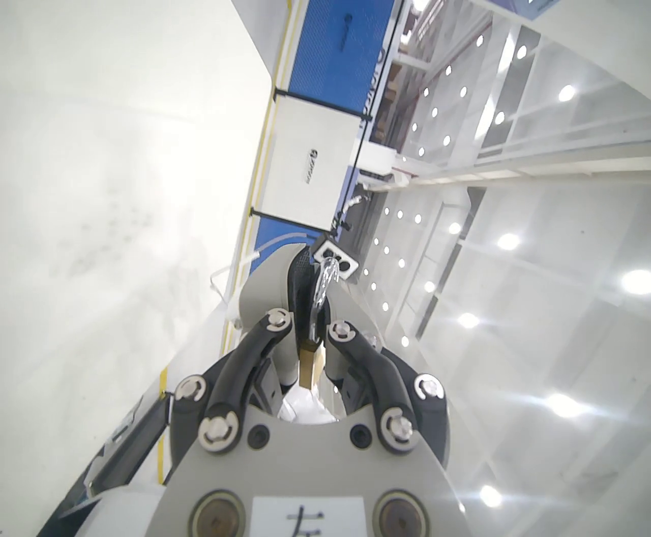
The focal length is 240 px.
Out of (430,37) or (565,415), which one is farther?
(430,37)

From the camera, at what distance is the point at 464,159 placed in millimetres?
4988

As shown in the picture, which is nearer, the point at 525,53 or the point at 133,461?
the point at 133,461

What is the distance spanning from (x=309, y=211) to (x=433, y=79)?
244.01 inches

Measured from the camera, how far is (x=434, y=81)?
613.3cm

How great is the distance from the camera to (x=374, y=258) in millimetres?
8523

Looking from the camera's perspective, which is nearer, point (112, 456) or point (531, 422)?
point (112, 456)

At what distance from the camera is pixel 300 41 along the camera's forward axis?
2542mm

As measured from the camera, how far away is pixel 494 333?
435.7cm

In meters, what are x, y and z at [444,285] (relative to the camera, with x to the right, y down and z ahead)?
(3.004, 0.391, 5.654)

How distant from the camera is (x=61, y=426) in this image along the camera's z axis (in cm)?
22.5

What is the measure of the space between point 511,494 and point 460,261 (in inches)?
166.49

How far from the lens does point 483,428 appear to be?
4272 millimetres

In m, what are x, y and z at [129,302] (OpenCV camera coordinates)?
(-0.226, 0.041, 0.286)

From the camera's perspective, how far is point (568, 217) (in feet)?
11.239

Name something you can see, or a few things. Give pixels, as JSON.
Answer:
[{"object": "padlock", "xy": [309, 362]}]

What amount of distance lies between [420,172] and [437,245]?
1963 mm

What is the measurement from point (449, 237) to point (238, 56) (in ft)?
20.400
